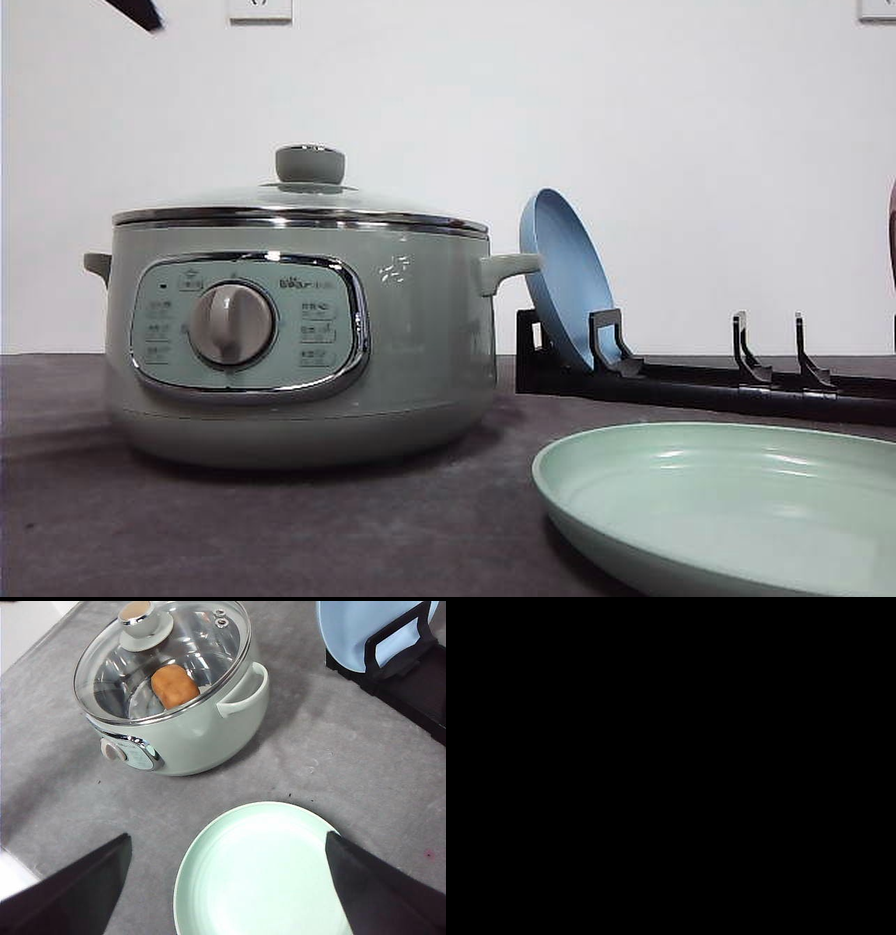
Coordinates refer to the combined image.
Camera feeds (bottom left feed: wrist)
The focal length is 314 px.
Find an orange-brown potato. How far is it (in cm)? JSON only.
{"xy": [175, 686], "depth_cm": 42.2}
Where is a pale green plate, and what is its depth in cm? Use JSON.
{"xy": [261, 873], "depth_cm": 35.3}
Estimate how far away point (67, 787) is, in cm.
51.1
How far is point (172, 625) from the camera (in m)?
0.377
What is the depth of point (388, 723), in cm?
41.6
